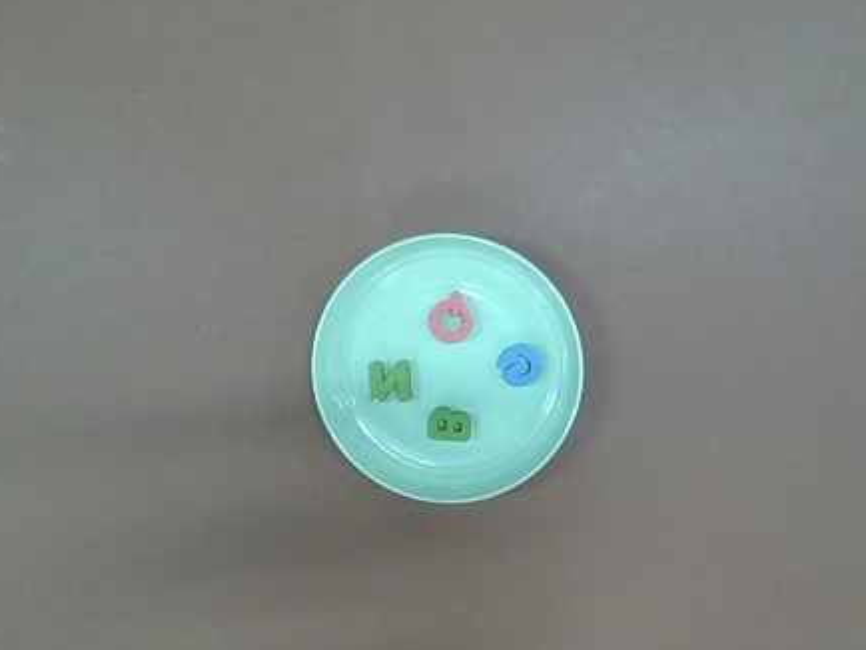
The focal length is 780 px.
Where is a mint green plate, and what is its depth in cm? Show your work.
Location: (447, 349)
Endpoints: (312, 367), (583, 367)
Apparent span = 583 − 312 = 271 px
Physical span ≈ 19.8 cm
Distance from the camera = focal length × physical span / apparent span = 780 × 19.8 / 271 = 57.0 cm
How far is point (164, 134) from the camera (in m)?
0.565
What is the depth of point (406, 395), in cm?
58.5
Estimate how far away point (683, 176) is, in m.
0.556
